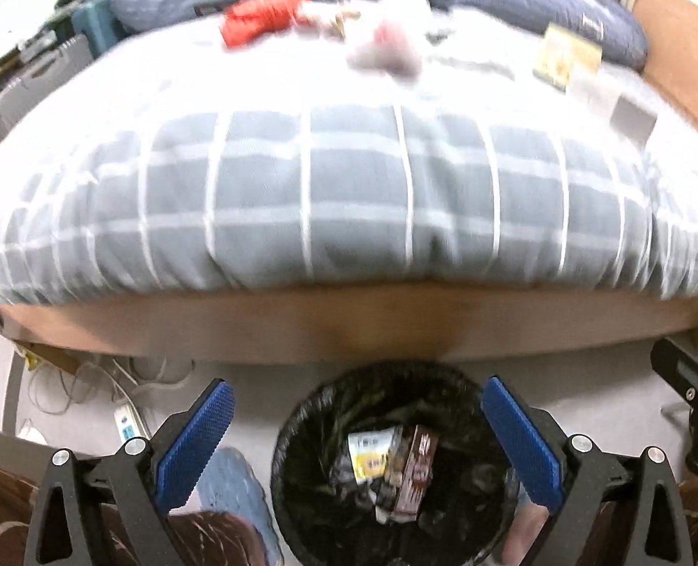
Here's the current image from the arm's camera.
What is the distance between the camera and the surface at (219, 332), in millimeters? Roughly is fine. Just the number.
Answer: 268
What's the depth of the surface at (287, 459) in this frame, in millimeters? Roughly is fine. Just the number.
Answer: 292
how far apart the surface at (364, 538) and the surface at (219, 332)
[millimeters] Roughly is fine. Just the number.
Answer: 339
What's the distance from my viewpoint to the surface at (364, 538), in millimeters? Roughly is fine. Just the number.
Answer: 320
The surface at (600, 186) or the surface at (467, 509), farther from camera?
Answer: surface at (467, 509)
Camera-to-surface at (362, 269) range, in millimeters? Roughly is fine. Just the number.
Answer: 155
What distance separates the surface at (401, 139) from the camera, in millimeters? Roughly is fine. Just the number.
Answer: 142
